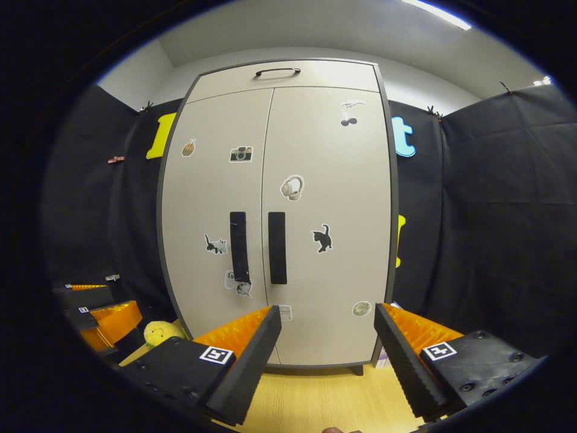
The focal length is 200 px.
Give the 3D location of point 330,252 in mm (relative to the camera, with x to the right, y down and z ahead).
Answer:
(77, 77, 347)

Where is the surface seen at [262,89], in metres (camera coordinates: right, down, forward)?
(-0.080, -0.339, 0.361)

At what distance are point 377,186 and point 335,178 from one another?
8.4 cm

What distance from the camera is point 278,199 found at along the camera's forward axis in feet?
1.170

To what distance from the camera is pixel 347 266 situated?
343 millimetres

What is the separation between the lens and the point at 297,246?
13.92 inches

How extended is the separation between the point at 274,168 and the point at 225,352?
33.9 centimetres

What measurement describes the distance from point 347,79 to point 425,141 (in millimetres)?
749

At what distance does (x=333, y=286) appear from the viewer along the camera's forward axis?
1.139 feet

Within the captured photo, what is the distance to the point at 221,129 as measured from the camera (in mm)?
370

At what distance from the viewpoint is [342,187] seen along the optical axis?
343mm

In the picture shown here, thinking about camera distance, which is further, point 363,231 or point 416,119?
point 416,119

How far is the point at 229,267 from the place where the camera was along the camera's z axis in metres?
0.370

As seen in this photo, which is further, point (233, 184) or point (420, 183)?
point (420, 183)

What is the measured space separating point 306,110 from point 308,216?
25.2cm

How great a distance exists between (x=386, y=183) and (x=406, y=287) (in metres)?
0.815

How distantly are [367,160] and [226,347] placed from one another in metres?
0.379

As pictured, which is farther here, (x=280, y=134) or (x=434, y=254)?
(x=434, y=254)

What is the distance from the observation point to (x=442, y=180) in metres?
0.778

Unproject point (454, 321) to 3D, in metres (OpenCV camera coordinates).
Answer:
(0.851, 0.655, 0.588)

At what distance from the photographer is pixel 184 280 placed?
0.387 meters
